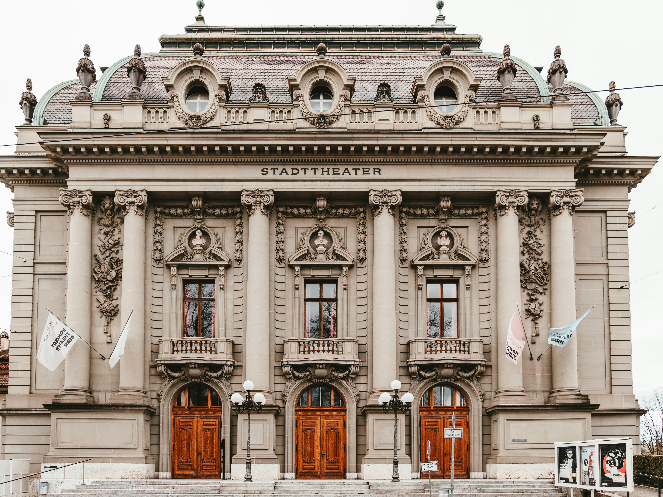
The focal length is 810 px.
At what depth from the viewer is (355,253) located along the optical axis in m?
33.3

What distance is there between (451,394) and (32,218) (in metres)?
19.0

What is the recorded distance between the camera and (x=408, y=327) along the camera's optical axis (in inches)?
1287

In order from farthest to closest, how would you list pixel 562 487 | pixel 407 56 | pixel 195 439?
pixel 407 56 > pixel 195 439 > pixel 562 487

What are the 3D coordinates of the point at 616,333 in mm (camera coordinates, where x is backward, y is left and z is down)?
(-33509, -11811, 3532)

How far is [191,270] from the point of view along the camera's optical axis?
3318 centimetres

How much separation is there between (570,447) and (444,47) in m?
17.3

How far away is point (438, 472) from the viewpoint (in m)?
31.6

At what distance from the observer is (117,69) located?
36.3 m

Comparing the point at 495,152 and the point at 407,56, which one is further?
the point at 407,56

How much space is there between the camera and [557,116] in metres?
33.1

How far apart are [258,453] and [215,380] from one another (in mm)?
3536

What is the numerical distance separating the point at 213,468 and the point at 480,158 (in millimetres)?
16328

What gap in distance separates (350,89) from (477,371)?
12.6m

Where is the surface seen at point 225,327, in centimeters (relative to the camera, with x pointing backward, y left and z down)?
(-3259, 427, 320)

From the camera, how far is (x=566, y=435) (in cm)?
3016

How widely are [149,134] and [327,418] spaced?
525 inches

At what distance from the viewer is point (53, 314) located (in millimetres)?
31679

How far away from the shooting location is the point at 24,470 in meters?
31.4

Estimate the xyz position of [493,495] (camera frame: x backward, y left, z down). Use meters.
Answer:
(-26.75, -5.37, 8.19)

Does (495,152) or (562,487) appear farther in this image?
(495,152)

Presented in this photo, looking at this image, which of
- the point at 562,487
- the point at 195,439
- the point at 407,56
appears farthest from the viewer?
the point at 407,56
